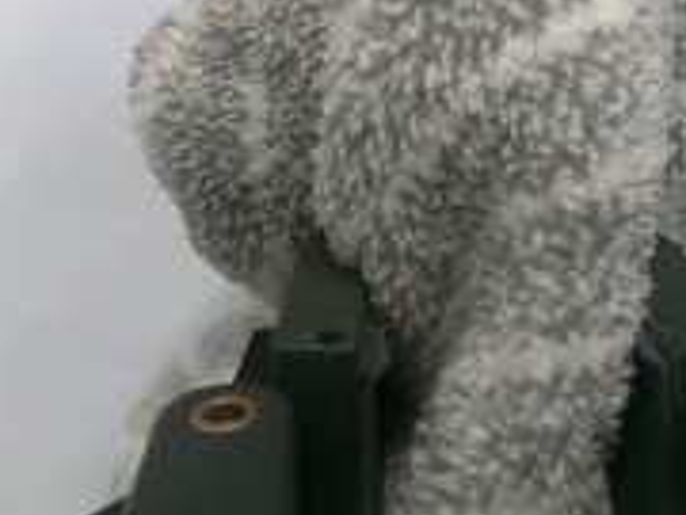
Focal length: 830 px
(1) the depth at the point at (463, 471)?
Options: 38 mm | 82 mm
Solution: 82 mm
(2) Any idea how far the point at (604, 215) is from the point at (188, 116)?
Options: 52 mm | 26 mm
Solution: 52 mm
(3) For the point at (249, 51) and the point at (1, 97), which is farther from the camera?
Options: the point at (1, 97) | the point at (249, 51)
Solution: the point at (1, 97)
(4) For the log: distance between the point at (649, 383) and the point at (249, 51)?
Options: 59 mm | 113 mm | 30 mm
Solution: 59 mm
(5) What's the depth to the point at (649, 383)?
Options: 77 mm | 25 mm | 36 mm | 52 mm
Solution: 77 mm
